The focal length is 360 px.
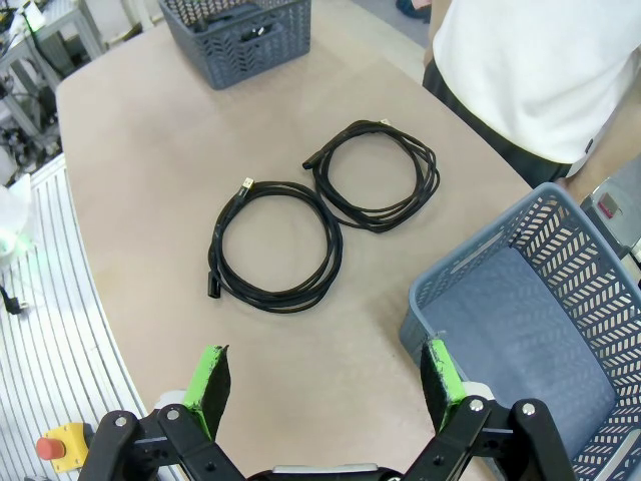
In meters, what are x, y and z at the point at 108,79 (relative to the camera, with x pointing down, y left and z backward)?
(-0.360, 0.455, -0.624)

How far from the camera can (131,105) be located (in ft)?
1.90

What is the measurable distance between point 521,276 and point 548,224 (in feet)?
0.27

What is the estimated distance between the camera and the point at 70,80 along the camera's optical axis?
2.104 feet

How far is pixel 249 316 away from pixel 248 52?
426 mm

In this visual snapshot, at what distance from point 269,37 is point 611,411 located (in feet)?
2.50

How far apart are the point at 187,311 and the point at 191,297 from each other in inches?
0.72

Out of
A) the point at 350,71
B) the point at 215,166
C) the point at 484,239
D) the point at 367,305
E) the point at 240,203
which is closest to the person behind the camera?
the point at 484,239

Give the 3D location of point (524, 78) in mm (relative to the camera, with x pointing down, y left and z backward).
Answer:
(-240, -288, -419)

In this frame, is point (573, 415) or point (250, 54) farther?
point (250, 54)

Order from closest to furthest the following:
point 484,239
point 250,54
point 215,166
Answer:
point 484,239, point 215,166, point 250,54

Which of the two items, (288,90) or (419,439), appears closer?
(419,439)

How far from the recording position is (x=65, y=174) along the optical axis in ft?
2.30

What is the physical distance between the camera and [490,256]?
41.9 centimetres

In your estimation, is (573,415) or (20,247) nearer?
(573,415)

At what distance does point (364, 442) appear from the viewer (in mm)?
346

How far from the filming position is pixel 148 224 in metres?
0.47

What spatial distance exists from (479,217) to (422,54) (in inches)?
80.78

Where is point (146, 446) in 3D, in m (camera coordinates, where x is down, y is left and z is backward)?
(0.055, 0.048, -0.082)

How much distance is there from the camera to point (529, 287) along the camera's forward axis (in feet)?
1.34

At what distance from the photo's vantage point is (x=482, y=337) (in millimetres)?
387

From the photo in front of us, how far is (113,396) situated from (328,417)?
1.237ft

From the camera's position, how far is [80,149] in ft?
1.77
